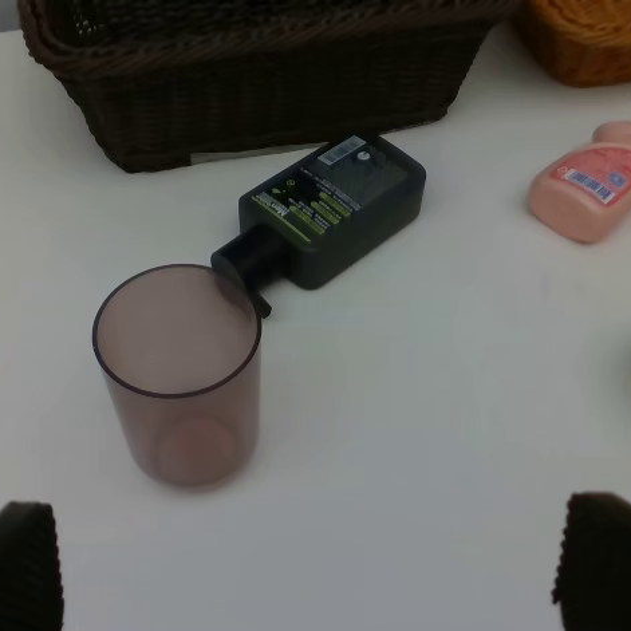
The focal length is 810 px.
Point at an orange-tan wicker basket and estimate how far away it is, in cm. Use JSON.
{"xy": [612, 46], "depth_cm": 53.9}
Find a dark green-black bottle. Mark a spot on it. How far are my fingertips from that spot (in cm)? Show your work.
Where the fingertips would meet: pixel (308, 525), depth ≈ 12.4 cm
Dark green-black bottle: pixel (334, 206), depth ≈ 45.9 cm
Ahead = object depth − fingertip depth = 45.9 − 12.4 = 33.5 cm
Right of the fingertips ≈ 2.4 cm
Down from the fingertips ≈ -9.8 cm
Total distance = √(ahead² + right² + down²) = √(33.5² + 2.4² + (-9.8)²) = 35.0 cm
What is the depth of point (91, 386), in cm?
43.1
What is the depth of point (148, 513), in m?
0.387
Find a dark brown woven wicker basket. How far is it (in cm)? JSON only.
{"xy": [280, 94], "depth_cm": 50.2}
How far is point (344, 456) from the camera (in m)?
0.406
